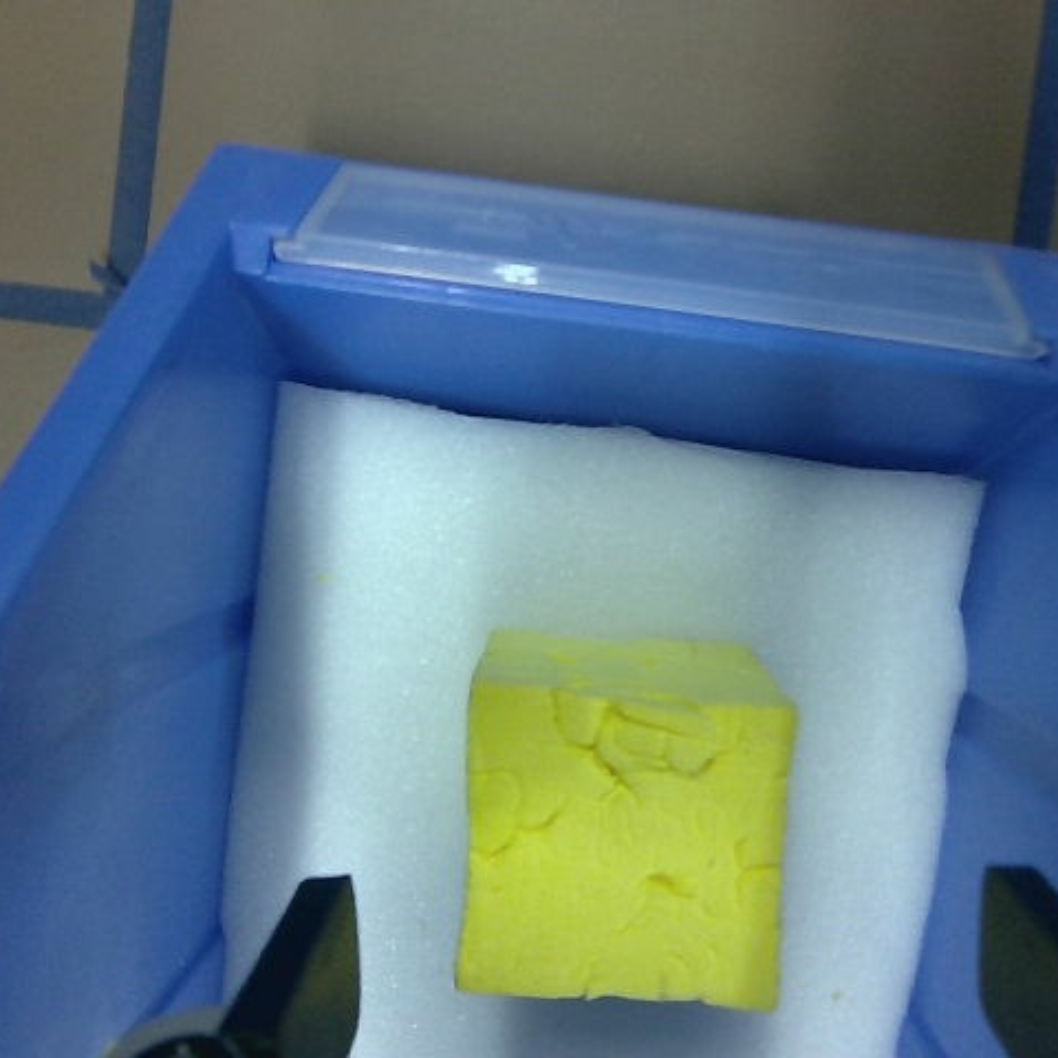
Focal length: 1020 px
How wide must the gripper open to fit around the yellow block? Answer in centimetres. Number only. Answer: 5.8
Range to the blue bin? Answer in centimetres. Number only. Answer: 15.5
